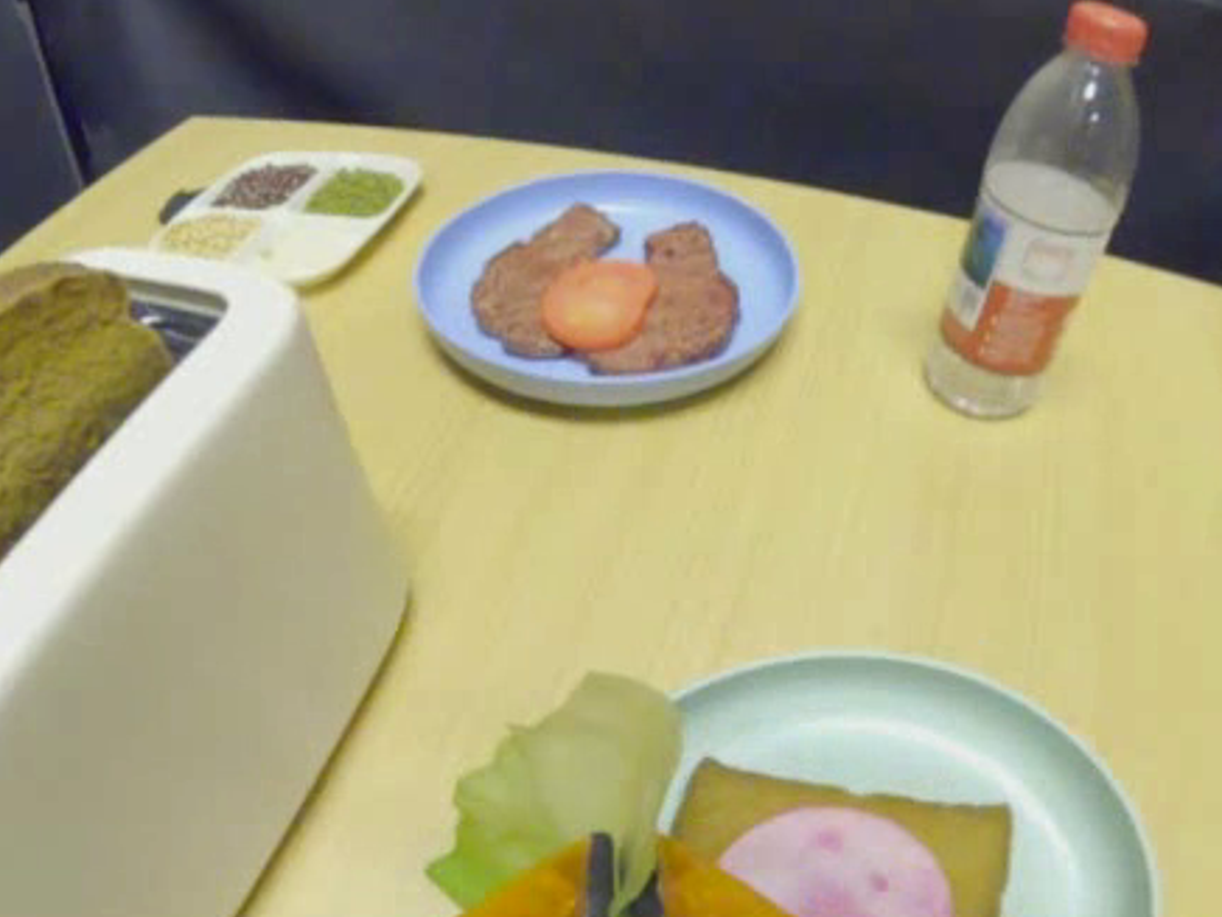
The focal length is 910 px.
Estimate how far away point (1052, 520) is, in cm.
39.0
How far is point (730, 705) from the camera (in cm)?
29.9
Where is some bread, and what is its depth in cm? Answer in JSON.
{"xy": [26, 363], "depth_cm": 16.0}
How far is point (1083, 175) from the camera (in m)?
0.322
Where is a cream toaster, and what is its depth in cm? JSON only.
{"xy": [26, 775], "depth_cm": 15.0}
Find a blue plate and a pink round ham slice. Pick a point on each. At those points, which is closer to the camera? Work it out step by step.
Blue plate: at (651, 200), depth ≈ 53.1 cm
Pink round ham slice: at (850, 873), depth ≈ 24.6 cm
Compare the depths: 24.6 < 53.1
Answer: pink round ham slice
